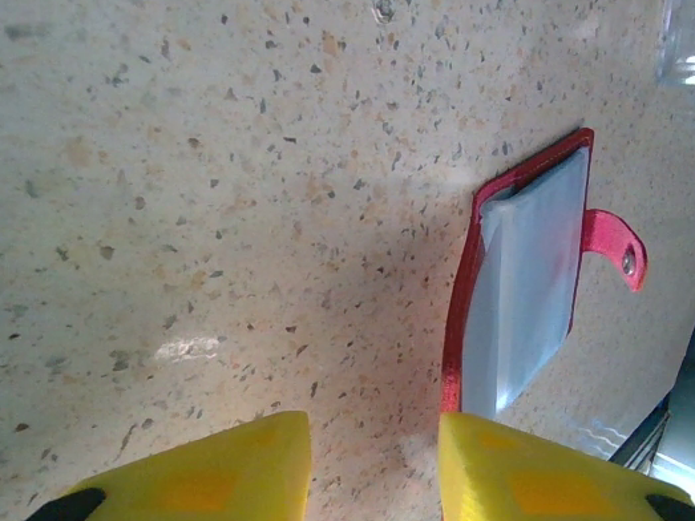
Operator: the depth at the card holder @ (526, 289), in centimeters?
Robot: That's 18.5 cm.
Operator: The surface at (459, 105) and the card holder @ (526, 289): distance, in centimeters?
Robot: Around 7.6 cm.
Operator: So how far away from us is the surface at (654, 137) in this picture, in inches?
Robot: About 11.0 in from the camera.
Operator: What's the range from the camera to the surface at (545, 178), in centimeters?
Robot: I'd estimate 17.5 cm.
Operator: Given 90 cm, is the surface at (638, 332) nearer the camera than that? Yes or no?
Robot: yes
